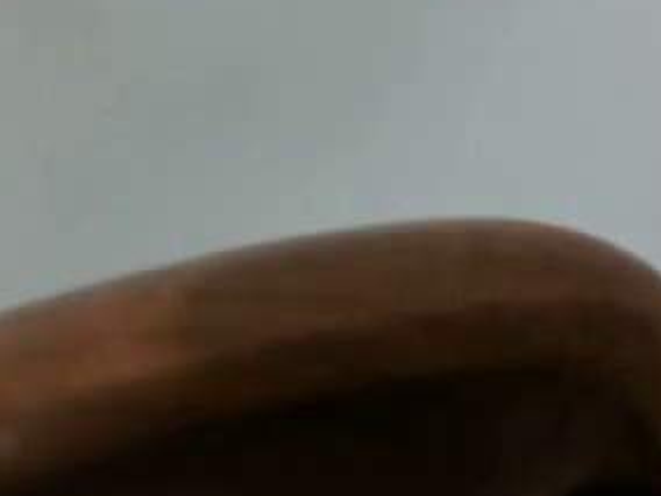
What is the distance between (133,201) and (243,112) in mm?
40

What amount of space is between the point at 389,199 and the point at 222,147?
0.050 meters

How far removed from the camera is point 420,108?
40.7 centimetres

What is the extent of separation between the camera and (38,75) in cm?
36.9

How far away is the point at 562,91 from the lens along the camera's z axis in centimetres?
42.4

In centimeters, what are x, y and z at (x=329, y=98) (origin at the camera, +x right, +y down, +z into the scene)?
(0.0, -4.2, 39.8)

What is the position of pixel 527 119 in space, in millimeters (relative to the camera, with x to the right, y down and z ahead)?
(56, -37, 419)

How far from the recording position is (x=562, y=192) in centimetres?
42.1

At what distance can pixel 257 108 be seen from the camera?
390 millimetres

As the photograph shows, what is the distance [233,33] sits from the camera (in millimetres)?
390

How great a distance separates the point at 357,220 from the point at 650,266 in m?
0.088

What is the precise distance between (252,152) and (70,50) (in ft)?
0.187

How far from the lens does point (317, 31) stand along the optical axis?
1.307 feet

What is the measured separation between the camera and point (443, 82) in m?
0.411

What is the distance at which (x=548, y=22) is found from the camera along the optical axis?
424 mm

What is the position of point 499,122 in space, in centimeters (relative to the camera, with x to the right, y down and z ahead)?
(4.8, -3.6, 41.6)
